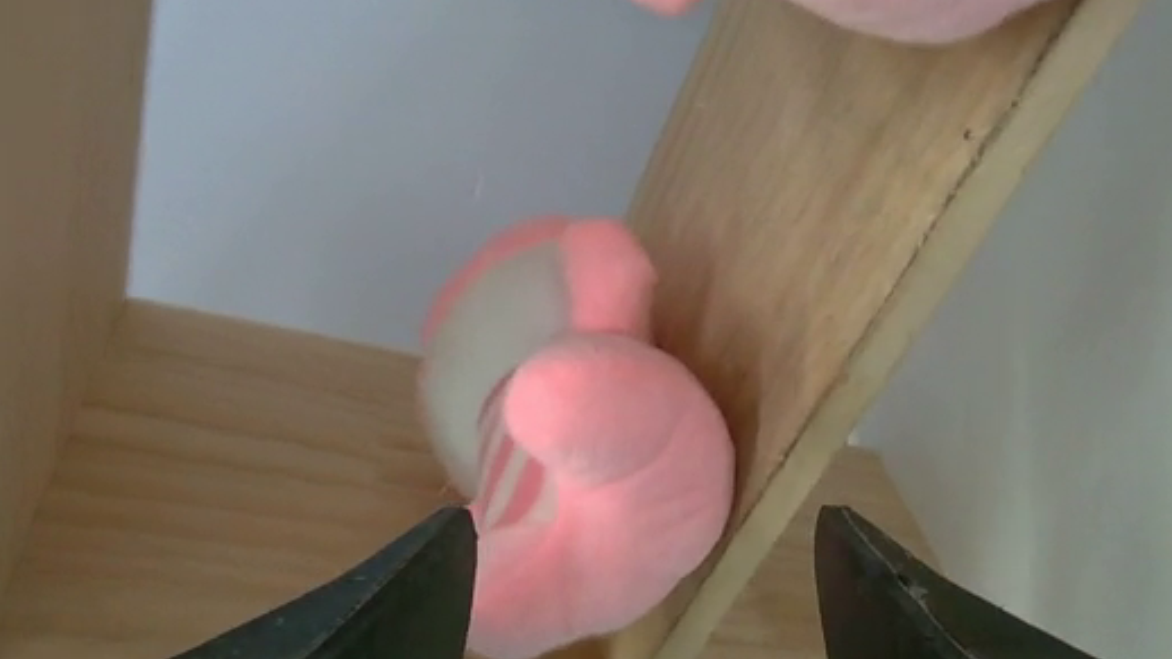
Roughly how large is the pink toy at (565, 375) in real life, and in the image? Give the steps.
Physical span ≈ 15.1 cm
Edge pixels: (534, 220), (617, 628)
Span in pixels = sqrt((617 - 534)^2 + (628 - 220)^2) = 416 px
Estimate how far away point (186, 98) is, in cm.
50.8
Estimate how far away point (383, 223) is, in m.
0.56
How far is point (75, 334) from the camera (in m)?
0.30
